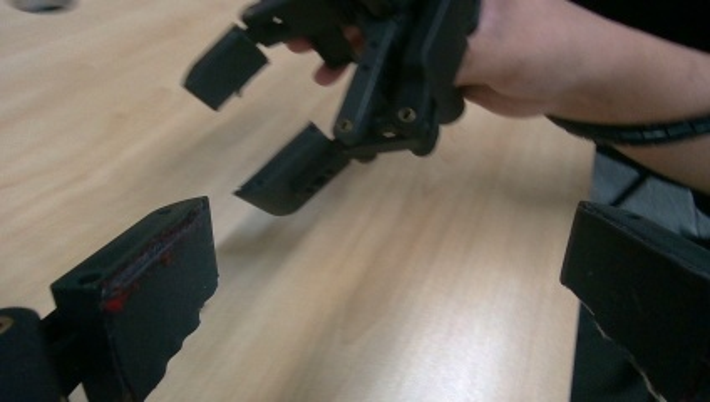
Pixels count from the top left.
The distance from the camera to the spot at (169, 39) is 0.33 m.
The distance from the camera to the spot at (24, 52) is 0.29 m.
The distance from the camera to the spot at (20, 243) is 0.20 m.
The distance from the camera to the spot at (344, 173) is 0.28 m.
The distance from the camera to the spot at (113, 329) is 0.05 m.
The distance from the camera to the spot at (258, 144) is 0.28 m.
